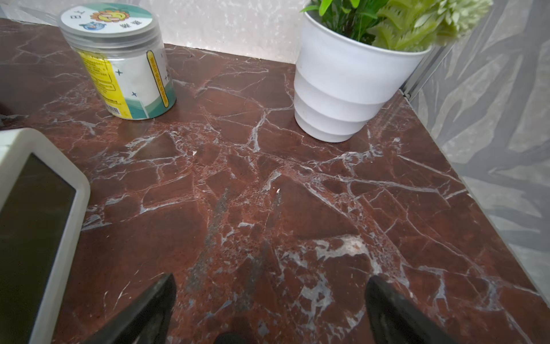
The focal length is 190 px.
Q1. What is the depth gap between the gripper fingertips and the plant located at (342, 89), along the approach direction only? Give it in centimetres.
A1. 14.2 cm

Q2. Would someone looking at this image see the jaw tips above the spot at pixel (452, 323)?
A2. yes

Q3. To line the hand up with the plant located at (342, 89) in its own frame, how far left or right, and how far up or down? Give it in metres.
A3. 0.070 m to the right; 0.072 m up

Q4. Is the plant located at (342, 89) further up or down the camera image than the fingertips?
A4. up

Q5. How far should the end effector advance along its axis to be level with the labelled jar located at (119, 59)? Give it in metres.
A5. 0.145 m

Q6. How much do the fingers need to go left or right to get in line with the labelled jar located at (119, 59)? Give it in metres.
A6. 0.144 m to the left

